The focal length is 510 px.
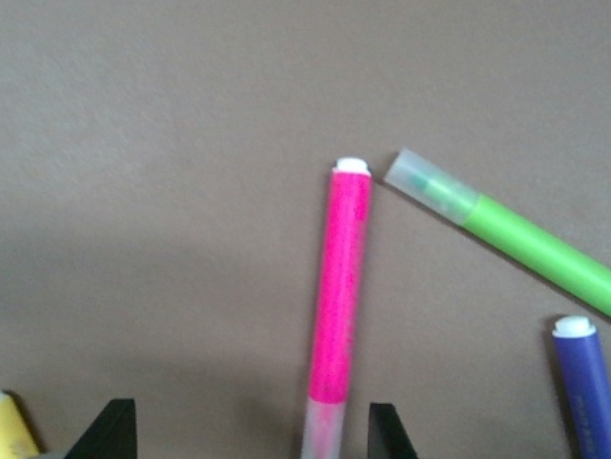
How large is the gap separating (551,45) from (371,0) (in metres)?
0.075

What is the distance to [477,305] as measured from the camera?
21.1 cm

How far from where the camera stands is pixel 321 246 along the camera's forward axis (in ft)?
0.706

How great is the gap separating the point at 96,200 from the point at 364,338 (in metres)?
0.131

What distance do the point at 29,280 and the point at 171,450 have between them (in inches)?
3.87

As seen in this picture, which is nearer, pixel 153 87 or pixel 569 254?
pixel 569 254

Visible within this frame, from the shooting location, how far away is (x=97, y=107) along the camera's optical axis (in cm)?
22.2

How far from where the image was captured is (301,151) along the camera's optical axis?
0.217 m

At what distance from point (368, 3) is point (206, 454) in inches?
8.02

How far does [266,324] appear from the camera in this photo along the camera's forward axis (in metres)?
0.215

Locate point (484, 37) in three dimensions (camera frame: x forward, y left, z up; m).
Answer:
(0.214, -0.073, 0.078)

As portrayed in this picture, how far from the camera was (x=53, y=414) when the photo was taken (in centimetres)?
21.9

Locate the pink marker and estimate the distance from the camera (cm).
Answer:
(335, 324), 20.4 cm

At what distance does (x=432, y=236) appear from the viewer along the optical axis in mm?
213

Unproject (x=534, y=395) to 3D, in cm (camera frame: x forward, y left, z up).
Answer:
(20.8, -9.3, -6.8)

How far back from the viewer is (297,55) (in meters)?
0.218
